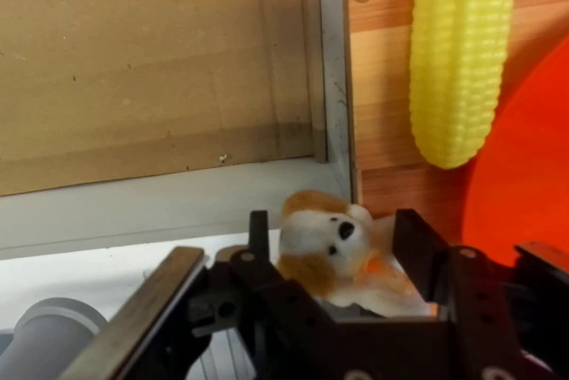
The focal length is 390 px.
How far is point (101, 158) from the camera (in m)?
0.283
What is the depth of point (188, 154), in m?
0.283
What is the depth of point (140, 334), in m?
0.088
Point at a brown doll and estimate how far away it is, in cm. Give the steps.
Position in the image: (345, 258)
Edges: (347, 306), (367, 210)
Apparent size = √((367 - 347)² + (306 - 210)²) = 98 px
Actual size ≈ 4.4 cm
Distance = focal length · actual size / apparent size = 390 · 4.4 / 98 = 17.5 cm
